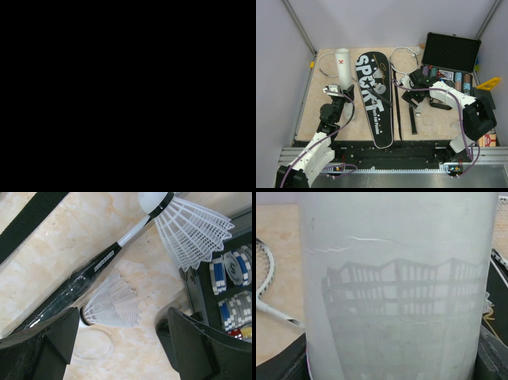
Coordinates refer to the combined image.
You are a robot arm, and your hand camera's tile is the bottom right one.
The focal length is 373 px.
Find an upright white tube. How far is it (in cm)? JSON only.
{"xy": [400, 249], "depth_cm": 8.2}
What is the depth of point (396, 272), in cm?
8.4
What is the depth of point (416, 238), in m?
0.082
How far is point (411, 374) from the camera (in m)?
0.092
